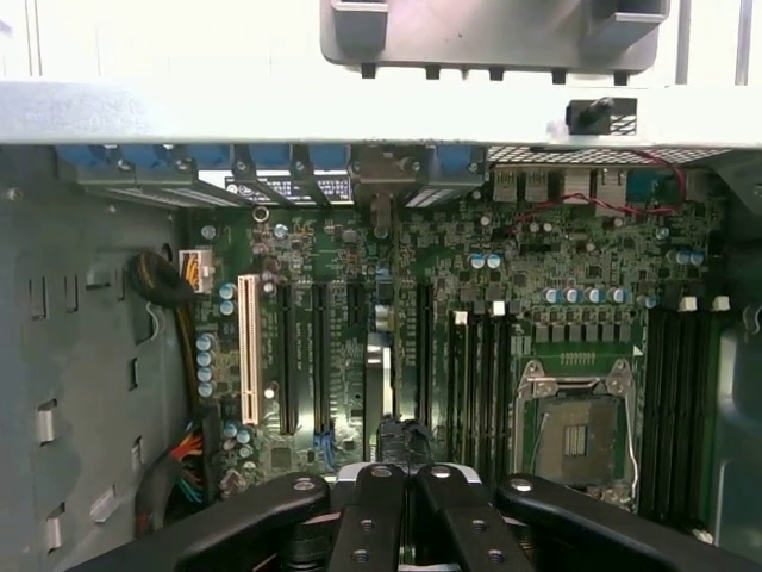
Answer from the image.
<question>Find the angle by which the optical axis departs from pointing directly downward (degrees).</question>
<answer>3</answer>
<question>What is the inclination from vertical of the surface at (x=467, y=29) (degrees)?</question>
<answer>81</answer>
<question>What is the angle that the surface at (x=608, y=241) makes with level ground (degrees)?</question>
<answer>5</answer>
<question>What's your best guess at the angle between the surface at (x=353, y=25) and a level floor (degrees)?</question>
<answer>90</answer>
